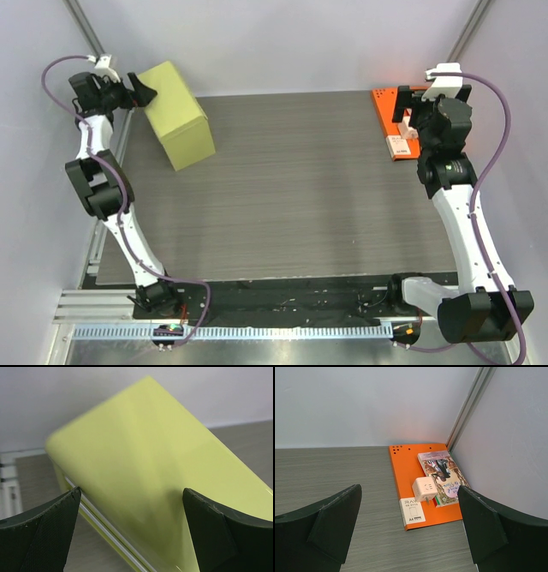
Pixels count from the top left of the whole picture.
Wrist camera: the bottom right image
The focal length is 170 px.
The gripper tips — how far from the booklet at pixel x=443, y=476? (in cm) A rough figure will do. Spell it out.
Forty-three centimetres
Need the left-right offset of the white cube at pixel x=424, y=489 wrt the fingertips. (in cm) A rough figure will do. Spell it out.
Right four centimetres
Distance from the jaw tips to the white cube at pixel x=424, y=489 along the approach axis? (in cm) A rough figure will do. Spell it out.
Eighteen centimetres
